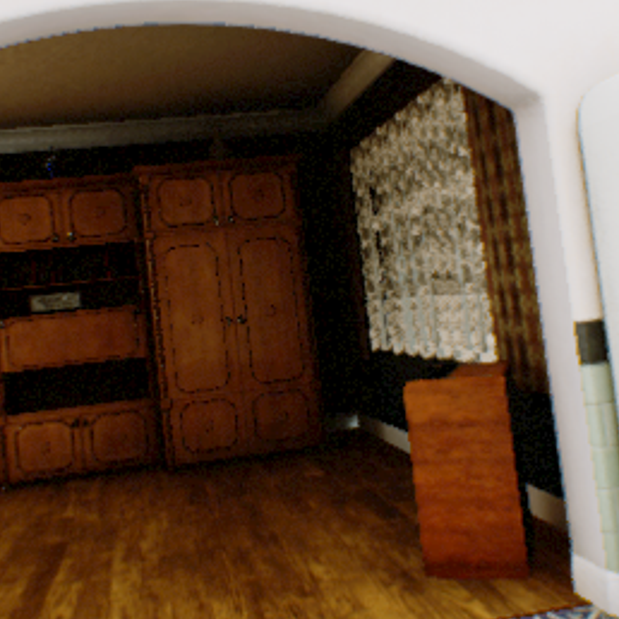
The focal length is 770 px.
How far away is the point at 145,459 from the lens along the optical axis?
667cm

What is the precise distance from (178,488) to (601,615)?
3.49 m

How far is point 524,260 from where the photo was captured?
157 inches

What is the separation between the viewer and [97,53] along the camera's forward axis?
5.23 metres

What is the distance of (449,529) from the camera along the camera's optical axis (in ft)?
11.9

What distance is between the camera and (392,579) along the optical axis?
3668mm

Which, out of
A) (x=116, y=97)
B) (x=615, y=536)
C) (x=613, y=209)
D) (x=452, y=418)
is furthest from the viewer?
(x=116, y=97)

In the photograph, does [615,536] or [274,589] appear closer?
[615,536]

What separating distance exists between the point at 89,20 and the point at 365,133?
3.56m

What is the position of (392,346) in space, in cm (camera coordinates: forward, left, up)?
(690, -71, -30)

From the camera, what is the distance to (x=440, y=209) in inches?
219

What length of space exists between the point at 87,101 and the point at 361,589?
465 cm

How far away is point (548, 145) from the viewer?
3.09m

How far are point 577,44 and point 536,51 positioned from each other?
180 mm

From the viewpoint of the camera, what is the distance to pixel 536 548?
12.8 ft

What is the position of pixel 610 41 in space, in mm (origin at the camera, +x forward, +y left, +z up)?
(3121, -1208, 1095)

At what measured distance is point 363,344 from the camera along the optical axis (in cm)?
692

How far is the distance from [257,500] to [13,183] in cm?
339

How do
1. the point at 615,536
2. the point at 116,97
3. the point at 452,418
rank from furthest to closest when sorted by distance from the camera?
the point at 116,97 → the point at 452,418 → the point at 615,536

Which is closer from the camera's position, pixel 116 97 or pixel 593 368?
pixel 593 368

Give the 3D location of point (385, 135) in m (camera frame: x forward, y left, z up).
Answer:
(6.03, -0.58, 1.40)

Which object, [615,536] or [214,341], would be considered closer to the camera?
[615,536]

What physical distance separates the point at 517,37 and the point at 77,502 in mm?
4484
